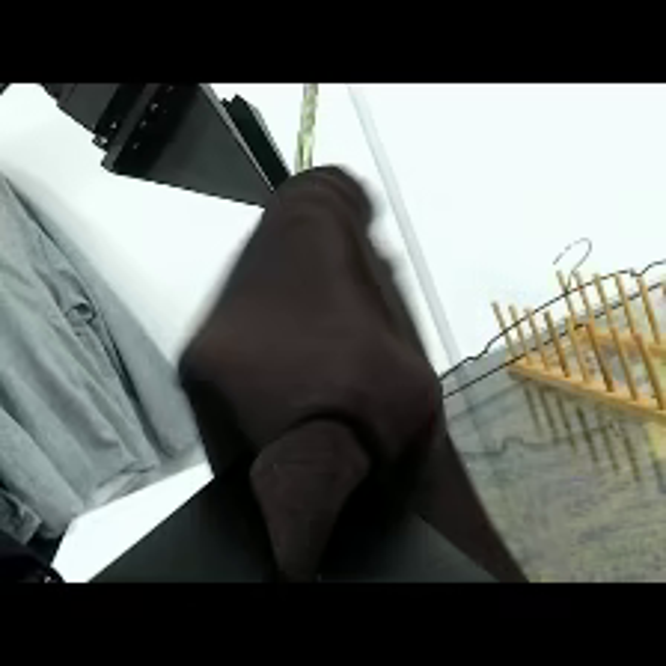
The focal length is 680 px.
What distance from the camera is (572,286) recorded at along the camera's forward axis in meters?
1.156

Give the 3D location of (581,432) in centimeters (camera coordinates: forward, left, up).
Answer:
(76.6, -32.8, -7.1)

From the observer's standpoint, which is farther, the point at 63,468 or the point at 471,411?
the point at 63,468

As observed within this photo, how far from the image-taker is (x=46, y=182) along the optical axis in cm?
125.8

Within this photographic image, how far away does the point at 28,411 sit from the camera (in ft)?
4.837

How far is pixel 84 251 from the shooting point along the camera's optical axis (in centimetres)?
130.0

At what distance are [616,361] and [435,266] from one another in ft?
1.167

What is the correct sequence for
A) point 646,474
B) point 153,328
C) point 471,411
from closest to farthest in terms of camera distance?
1. point 646,474
2. point 471,411
3. point 153,328

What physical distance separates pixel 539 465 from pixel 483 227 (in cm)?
53.0

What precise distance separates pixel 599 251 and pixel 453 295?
9.89 inches

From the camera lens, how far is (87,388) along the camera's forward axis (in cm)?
147.8

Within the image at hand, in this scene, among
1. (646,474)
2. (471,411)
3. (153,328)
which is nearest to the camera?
(646,474)

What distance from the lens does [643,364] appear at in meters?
0.858

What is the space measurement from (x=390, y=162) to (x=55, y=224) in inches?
25.30

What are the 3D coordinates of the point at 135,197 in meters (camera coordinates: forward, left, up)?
(1.239, 0.279, 0.313)

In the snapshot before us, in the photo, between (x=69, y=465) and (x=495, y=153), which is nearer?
(x=495, y=153)

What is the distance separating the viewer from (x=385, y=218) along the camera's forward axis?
1.141 metres

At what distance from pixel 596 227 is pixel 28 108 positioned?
3.291 feet

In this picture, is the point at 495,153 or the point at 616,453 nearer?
the point at 616,453

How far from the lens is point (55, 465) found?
1529mm

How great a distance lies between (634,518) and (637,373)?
0.312 meters

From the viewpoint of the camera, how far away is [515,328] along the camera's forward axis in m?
1.157

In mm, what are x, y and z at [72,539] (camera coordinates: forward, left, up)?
(1082, 343, -270)
